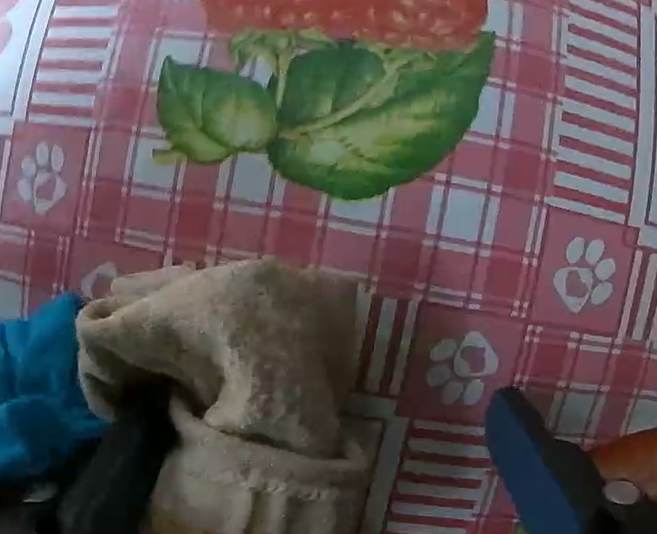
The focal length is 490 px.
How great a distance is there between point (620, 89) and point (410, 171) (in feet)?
0.238

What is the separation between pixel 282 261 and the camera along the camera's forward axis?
129 mm

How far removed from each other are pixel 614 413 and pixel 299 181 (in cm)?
11.8

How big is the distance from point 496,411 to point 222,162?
0.096m

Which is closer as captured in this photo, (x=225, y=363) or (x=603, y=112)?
(x=225, y=363)

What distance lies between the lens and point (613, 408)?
12.8cm

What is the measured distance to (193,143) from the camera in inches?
5.05

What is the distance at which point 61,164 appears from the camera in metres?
0.130

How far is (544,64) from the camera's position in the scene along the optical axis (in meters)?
0.123

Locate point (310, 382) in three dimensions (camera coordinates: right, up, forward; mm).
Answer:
(-4, -23, 98)

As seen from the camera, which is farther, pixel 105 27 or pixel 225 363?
pixel 105 27

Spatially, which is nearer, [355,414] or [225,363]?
[225,363]

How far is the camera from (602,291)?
0.414ft

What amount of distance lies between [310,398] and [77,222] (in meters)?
0.088

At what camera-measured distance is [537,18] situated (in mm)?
122

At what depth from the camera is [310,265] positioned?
129mm

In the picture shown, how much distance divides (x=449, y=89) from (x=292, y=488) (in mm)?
106

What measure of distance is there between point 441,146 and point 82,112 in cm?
10.5

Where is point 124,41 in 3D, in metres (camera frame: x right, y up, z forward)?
(-0.061, 0.068, 0.127)

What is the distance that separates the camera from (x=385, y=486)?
5.20 inches

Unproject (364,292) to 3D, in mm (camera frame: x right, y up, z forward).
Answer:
(9, -7, 129)
